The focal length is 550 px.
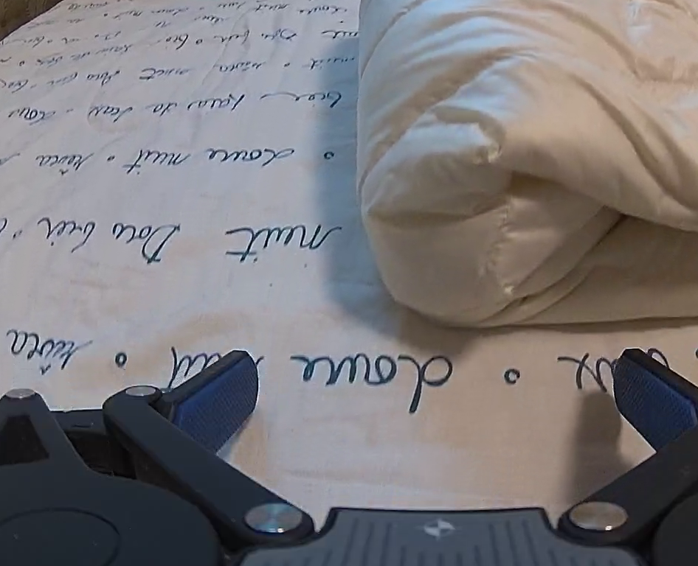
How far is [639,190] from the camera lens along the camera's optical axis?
13.6 cm

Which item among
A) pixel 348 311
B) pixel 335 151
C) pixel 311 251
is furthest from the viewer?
pixel 335 151

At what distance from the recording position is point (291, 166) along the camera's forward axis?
26.4cm

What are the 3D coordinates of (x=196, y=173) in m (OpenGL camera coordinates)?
(-0.077, 0.053, -0.267)

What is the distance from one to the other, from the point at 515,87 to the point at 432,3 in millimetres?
66

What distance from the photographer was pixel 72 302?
0.202 meters

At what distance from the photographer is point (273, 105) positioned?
12.56 inches

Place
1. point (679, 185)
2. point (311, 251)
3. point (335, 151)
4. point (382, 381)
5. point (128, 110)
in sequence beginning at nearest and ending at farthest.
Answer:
point (679, 185)
point (382, 381)
point (311, 251)
point (335, 151)
point (128, 110)

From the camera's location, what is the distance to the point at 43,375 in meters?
0.175

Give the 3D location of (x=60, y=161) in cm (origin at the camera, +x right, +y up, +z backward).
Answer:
(-17.5, 6.6, -29.3)

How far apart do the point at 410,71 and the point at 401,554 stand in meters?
0.147

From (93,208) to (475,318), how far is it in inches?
7.55

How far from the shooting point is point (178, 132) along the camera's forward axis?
12.06 inches

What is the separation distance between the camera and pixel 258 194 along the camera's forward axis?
24.8cm

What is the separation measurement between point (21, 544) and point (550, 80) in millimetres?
155

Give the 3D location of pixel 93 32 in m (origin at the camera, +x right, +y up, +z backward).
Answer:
(-0.290, 0.259, -0.515)

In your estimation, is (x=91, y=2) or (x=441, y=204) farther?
(x=91, y=2)

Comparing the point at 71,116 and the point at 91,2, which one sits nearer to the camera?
the point at 71,116

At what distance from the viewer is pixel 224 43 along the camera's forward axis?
42.2 cm

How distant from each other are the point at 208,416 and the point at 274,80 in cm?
28.2

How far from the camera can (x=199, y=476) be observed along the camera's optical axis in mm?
76

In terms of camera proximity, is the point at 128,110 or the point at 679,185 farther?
the point at 128,110

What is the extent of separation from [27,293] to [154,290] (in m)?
0.063
